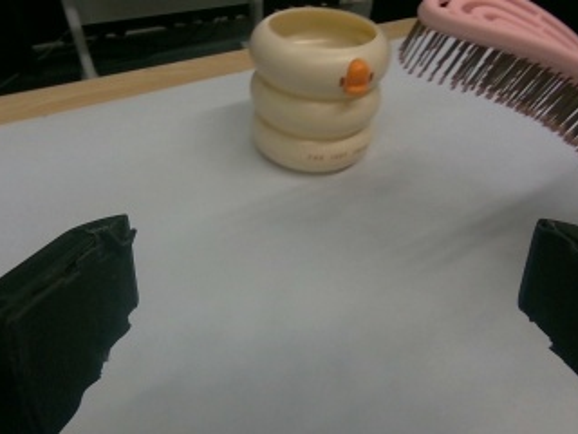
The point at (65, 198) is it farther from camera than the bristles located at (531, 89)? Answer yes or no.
Yes.

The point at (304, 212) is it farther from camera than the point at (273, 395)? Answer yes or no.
Yes.

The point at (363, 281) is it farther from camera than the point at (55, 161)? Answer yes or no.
No.

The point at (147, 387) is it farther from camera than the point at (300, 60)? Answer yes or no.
No.

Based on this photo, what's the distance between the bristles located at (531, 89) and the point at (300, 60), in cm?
14.3 centimeters.

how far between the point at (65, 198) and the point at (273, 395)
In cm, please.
20.5 centimeters.

